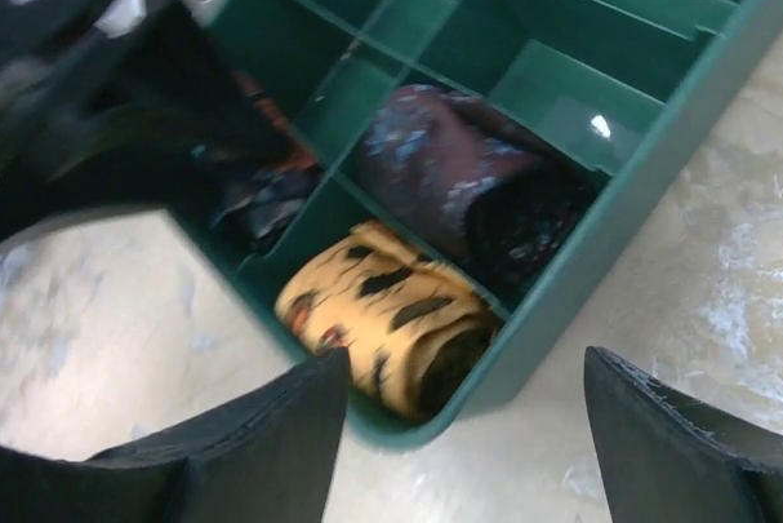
the green plastic compartment tray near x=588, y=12 lateral offset from the fingertips:
Right 5 cm.
the green plastic compartment tray depth along approach from the fingertips:
15 cm.
